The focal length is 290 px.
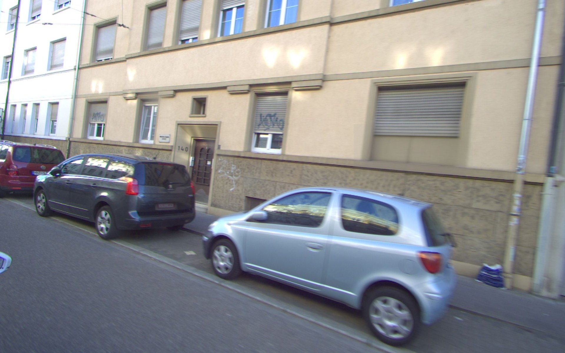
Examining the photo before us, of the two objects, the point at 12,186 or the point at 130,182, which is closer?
the point at 130,182

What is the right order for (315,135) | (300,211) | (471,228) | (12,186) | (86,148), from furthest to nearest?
(86,148) → (12,186) → (315,135) → (471,228) → (300,211)

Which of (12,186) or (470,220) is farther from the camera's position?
(12,186)

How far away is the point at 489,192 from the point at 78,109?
55.1 ft

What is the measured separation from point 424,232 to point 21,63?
25.0 meters

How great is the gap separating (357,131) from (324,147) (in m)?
0.92

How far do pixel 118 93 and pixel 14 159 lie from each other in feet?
17.4

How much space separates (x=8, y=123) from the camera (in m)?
19.0

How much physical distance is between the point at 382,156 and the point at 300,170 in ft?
6.87

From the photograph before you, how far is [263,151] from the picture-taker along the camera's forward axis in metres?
8.66

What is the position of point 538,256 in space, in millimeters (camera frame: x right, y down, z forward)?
(4485, 1228, 5121)

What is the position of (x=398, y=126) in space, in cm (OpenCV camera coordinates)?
(264, -130, 672)

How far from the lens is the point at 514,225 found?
208 inches

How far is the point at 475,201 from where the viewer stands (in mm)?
5682

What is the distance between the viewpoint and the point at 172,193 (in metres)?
5.90

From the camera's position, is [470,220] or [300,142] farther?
[300,142]

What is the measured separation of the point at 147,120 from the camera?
11.9 meters

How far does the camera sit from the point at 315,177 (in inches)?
294

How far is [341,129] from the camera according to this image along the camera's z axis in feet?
23.6

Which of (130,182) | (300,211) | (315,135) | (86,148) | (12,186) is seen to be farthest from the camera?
(86,148)

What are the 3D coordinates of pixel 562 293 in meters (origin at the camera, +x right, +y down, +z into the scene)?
(4.98, 1.88, 5.19)

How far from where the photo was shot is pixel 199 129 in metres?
9.94

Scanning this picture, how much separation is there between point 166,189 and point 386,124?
16.7ft
